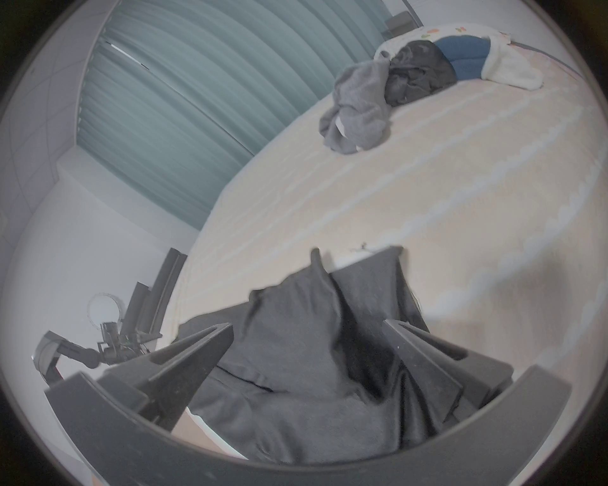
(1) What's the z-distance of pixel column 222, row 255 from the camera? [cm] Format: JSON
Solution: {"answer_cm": 45.7}
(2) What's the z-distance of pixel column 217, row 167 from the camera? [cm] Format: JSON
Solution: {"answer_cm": 156.0}
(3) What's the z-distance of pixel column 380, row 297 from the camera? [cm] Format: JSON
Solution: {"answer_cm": 12.5}
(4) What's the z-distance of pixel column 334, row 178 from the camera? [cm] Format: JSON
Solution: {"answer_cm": 26.3}
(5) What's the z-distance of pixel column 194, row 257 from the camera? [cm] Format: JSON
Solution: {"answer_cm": 77.8}
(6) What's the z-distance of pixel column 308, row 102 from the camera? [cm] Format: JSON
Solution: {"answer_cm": 107.3}
